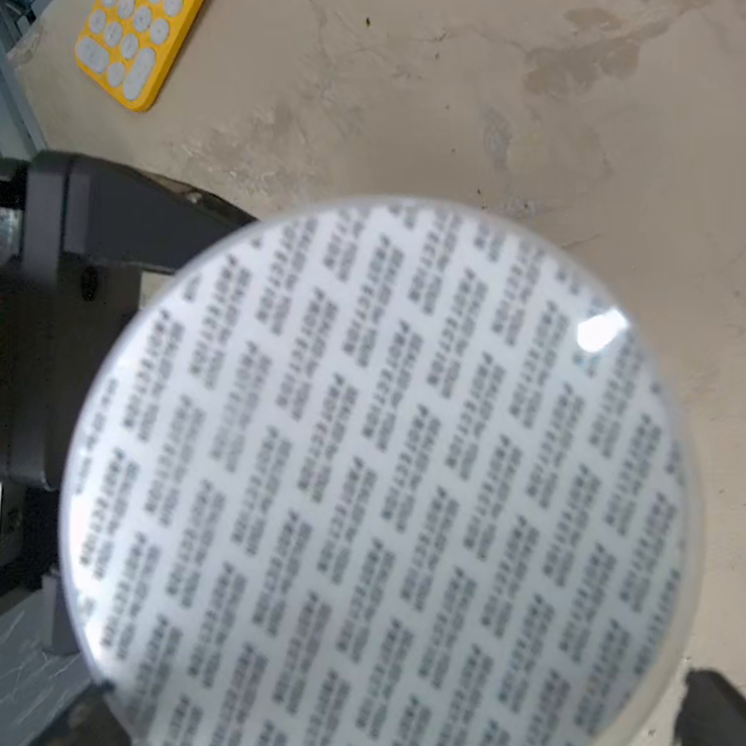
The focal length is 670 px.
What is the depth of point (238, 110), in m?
0.431
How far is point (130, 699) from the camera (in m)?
0.088
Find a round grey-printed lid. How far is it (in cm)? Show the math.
Position in the image: (382, 544)
Edges: (74, 615), (684, 441)
Apparent size = √((684 - 74)² + (615 - 441)²) = 634 px
Real size ≈ 8.3 cm
Depth = focal length · real size / apparent size = 670 · 8.3 / 634 = 8.8 cm
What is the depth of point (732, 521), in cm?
30.0
